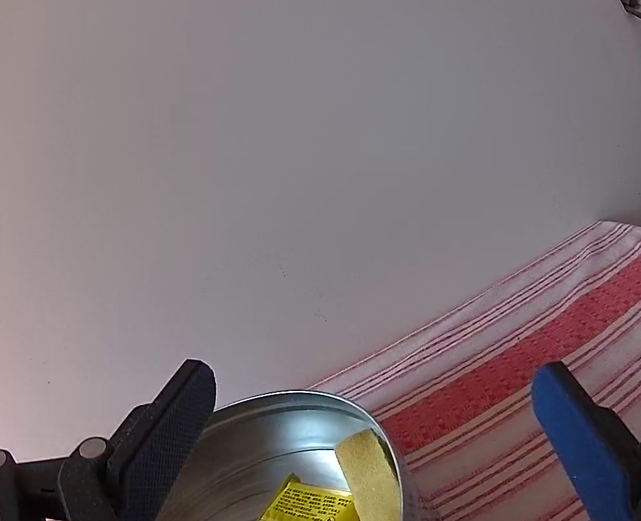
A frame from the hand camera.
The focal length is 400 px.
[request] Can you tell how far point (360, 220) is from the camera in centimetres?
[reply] 38.4 centimeters.
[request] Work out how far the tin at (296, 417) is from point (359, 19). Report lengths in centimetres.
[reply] ~36.0 centimeters
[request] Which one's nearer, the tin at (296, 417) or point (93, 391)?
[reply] Looks like the tin at (296, 417).
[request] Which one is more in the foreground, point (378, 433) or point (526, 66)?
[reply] Should be point (378, 433).
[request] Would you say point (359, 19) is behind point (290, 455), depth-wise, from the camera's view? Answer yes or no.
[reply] yes
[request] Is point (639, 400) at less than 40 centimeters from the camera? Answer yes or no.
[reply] yes
